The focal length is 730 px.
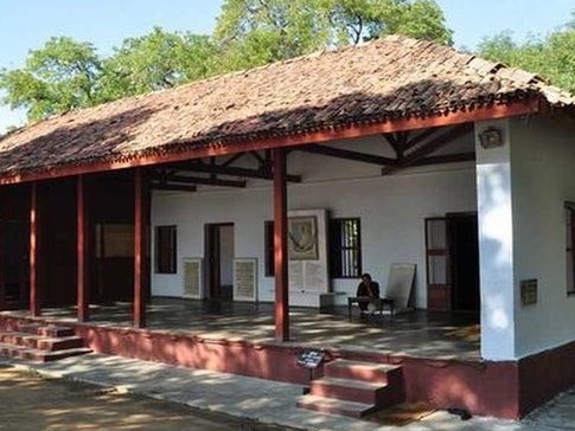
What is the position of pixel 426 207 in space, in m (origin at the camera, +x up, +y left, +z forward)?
(0.13, -2.33, 12.24)

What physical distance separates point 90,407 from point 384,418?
3.25 m

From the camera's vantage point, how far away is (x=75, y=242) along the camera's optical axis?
1564 centimetres

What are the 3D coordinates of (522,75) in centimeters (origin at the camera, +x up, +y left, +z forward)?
(147, -246, 760)

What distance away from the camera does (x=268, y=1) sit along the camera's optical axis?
3595 centimetres

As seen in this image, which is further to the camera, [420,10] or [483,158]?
[420,10]

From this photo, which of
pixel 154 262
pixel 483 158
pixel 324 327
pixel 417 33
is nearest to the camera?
pixel 483 158

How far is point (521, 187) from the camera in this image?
7.51 meters

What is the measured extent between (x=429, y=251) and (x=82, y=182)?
5.85 m

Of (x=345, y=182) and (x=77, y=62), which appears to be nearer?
(x=345, y=182)

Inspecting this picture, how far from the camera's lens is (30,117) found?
126ft

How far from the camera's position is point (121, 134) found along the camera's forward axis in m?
12.3

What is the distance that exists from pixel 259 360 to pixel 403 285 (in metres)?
4.00

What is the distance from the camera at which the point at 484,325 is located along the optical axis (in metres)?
7.30

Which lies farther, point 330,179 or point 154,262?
point 154,262

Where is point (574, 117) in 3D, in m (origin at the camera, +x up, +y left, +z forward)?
(1.00, -2.94, 7.43)

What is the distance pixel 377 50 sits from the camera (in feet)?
38.0

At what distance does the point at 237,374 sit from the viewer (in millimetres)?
9412

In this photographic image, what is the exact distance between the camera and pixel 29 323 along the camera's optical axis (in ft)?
41.3

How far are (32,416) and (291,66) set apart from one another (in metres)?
7.57

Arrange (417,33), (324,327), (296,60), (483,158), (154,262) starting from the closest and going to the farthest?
1. (483,158)
2. (324,327)
3. (296,60)
4. (154,262)
5. (417,33)

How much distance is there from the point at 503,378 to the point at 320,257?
661cm

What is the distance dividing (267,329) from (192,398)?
229 centimetres
